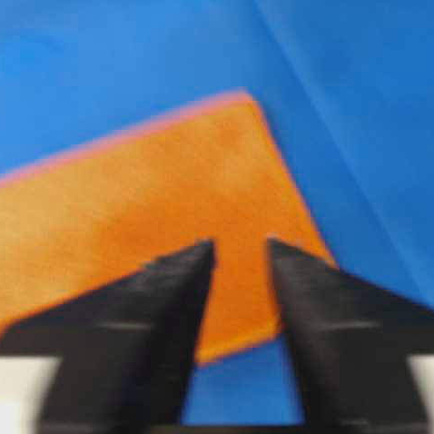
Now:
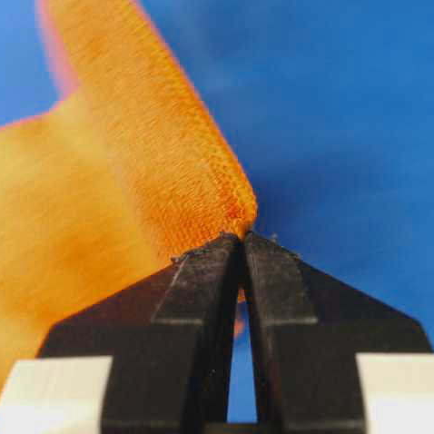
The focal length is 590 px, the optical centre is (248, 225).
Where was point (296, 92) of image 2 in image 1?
[399, 115]
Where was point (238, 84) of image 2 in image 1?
[346, 111]
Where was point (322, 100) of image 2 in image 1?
[425, 121]
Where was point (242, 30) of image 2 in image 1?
[347, 66]
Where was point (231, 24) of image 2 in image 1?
[337, 62]
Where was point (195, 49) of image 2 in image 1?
[306, 84]
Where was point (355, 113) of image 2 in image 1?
out of view
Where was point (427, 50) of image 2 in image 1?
out of view
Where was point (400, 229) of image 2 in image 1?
out of view
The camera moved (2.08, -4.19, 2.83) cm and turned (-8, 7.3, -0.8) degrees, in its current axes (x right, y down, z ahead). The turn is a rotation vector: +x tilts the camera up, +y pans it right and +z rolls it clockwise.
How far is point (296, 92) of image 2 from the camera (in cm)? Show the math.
In image 1: (399, 115)
Lens distortion: small
Without the rotation = (399, 115) rotated by (8, -7.3, 0.8) degrees = (327, 32)
Parallax in y = 32 - 92 = -60 px
Pixels from centre = 32 - 225 = -193 px
Depth = (focal length * move down - pixels from centre * move ahead) / parallax = (590 * (-4.19) - (-193) * 2.83) / (-60) = (-2472.1 - (-546.19)) / (-60) = -1925.91 / (-60) = 32.1 cm
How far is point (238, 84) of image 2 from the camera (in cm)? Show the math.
In image 1: (346, 111)
Lens distortion: small
Without the rotation = (346, 111) rotated by (8, -7.3, 0.8) degrees = (274, 26)
Parallax in y = 26 - 84 = -58 px
Pixels from centre = 26 - 225 = -199 px
Depth = (focal length * move down - pixels from centre * move ahead) / parallax = (590 * (-4.19) - (-199) * 2.83) / (-58) = (-2472.1 - (-563.17)) / (-58) = -1908.93 / (-58) = 32.9 cm
